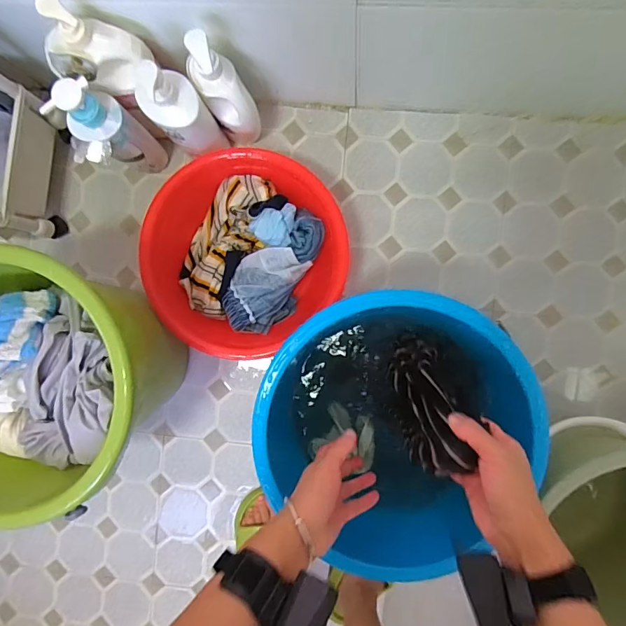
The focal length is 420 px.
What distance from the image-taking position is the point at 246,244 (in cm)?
77.5

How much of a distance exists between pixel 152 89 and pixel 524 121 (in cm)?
62.0

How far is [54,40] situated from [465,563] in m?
0.76

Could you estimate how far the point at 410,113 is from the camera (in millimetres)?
775

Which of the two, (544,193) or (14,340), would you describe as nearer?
(14,340)

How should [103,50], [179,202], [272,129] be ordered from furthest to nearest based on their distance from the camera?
[272,129], [179,202], [103,50]

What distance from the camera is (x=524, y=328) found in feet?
2.53

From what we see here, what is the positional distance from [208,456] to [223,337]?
0.26 meters

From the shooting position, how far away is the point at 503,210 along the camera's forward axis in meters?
0.77

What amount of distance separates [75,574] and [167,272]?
24.96 inches

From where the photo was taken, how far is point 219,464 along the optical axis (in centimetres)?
82.6

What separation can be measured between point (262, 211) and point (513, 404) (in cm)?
47.1

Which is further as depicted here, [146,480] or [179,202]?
[146,480]

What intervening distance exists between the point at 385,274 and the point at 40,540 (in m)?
0.86

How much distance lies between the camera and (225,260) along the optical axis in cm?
75.2

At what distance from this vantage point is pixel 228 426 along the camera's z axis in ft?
2.66

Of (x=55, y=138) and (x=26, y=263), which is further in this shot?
(x=55, y=138)

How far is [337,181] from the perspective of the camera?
0.78 m

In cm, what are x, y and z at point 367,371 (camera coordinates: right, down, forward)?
(7.7, 8.2, 59.8)

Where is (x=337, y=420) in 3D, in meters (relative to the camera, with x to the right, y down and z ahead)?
(0.037, 0.160, 0.630)

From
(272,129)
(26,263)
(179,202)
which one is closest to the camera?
(26,263)

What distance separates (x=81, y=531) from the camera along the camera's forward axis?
0.84 meters

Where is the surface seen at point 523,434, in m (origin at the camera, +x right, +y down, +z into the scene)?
(0.249, 0.144, 0.502)
